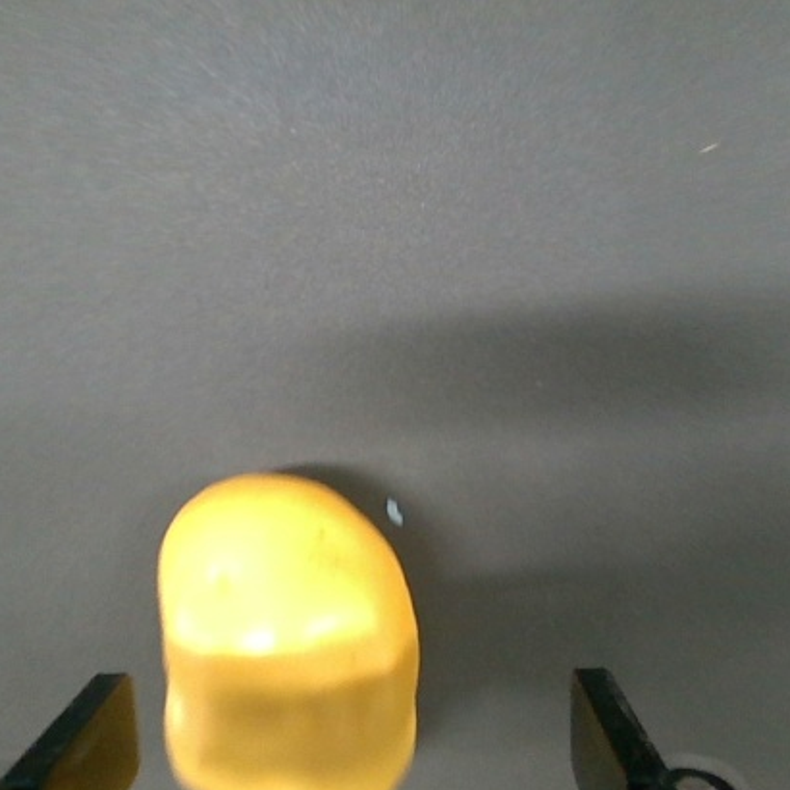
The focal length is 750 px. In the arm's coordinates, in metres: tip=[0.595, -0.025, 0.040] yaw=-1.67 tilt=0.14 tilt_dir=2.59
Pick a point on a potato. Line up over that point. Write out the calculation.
Potato: pixel (286, 663)
Going straight down, the gripper lands at: (358, 710)
Offset right in the image ≈ -0.014 m
Offset up in the image ≈ 0.014 m
Image right, in the arm's axes = (cos(yaw), sin(yaw)) = (cos(-1.67), sin(-1.67)) = (-0.099, -0.995)
Image up, in the arm's axes = (-sin(yaw), cos(yaw)) = (0.995, -0.099)
Move = offset right × image right + offset up × image up = -0.014 × (-0.099, -0.995) + 0.014 × (0.995, -0.099) = (0.015, 0.013) m
New position = tip + move = (0.595, -0.025) + (0.015, 0.013) = (0.610, -0.012) m
Distance to move = √(0.015² + 0.013²) = 0.01985 m
Lined up before moving (within 0.02 m)? 0.01985 < 0.02, so yes
